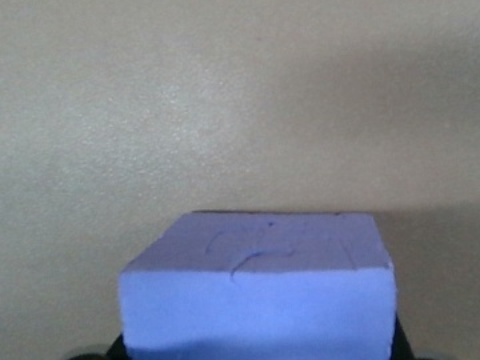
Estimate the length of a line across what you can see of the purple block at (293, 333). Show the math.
True span ≈ 5.9 cm
Opposite edges: (124, 333), (392, 333)
Span in pixels = 392 - 124 = 268 px
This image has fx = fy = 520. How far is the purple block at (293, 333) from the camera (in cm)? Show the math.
Distance from the camera = focal length · true span / span in pixels = 520 · 5.9 / 268 = 11.4 cm
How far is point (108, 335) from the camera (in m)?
0.180
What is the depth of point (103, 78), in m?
0.175
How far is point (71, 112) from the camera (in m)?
0.176
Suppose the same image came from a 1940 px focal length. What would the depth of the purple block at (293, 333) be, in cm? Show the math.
Distance from the camera = focal length · true span / span in pixels = 1940 · 5.9 / 268 = 42.7 cm
